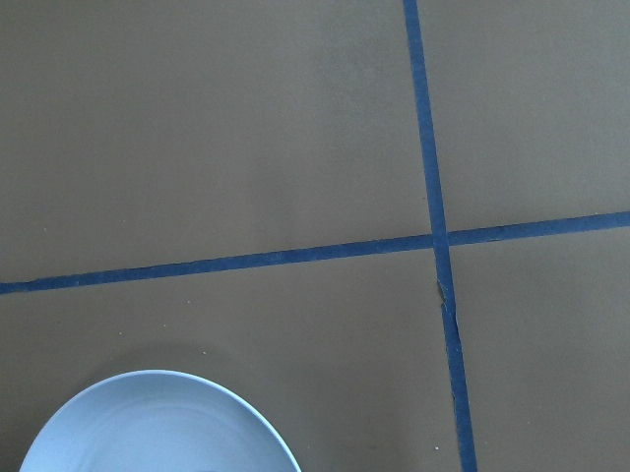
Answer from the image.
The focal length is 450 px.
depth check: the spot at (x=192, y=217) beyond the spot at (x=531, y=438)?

yes

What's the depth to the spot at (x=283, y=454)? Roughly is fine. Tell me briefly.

It's 31 centimeters away.

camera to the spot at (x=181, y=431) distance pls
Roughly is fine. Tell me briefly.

That's 34 centimeters.

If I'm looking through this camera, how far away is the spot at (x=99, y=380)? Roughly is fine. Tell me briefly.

Roughly 36 centimeters from the viewpoint.

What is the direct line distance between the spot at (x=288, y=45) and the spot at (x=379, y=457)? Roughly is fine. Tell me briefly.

It's about 32 centimeters.

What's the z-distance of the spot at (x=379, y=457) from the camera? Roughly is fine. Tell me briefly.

Somewhere near 32 centimeters.

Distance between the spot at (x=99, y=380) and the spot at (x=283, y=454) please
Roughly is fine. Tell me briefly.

About 16 centimeters.

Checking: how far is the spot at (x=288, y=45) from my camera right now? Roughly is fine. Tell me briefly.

Around 36 centimeters.

